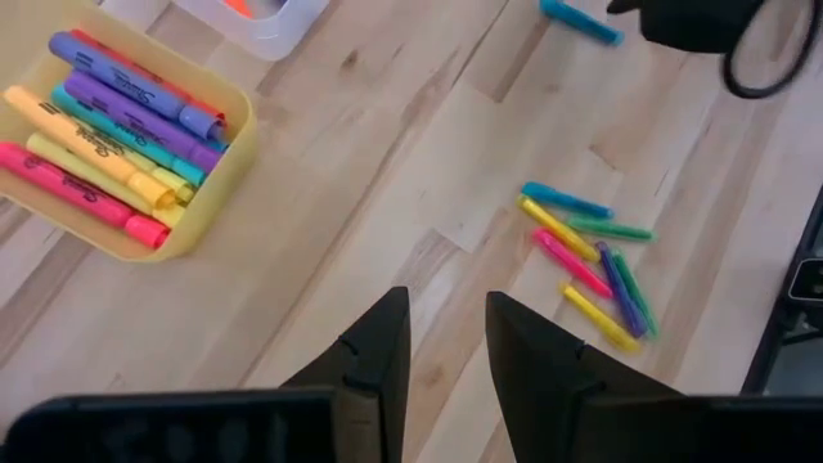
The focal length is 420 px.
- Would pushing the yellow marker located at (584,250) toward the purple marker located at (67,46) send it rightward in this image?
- no
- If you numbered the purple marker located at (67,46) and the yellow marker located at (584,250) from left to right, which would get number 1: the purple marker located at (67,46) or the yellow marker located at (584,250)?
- the purple marker
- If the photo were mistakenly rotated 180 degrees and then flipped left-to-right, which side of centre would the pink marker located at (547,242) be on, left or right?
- right
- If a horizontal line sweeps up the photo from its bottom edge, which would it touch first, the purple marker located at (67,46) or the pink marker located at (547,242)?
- the pink marker
